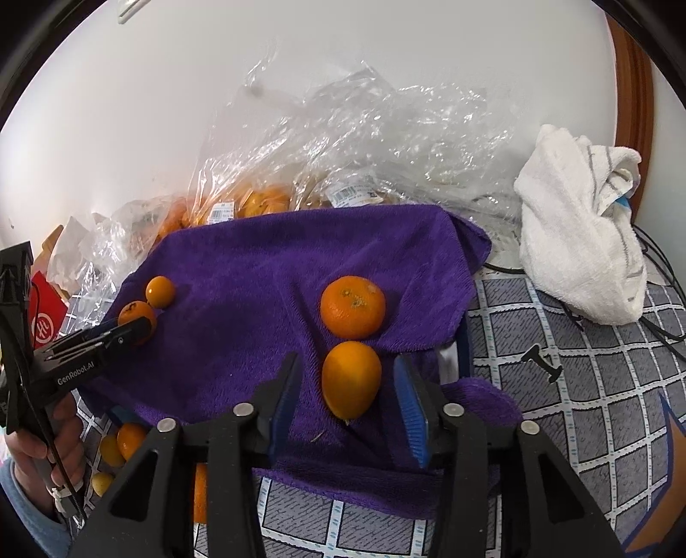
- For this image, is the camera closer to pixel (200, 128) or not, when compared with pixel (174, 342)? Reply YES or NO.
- NO.
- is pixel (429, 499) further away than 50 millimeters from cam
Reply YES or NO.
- YES.
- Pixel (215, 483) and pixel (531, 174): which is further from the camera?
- Pixel (531, 174).
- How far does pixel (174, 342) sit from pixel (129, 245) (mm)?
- About 229 millimeters.
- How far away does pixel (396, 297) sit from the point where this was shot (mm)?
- About 185 millimeters.
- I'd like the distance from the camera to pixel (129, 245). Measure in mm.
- About 291 millimeters.
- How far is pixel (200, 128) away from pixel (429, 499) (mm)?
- About 503 millimeters.
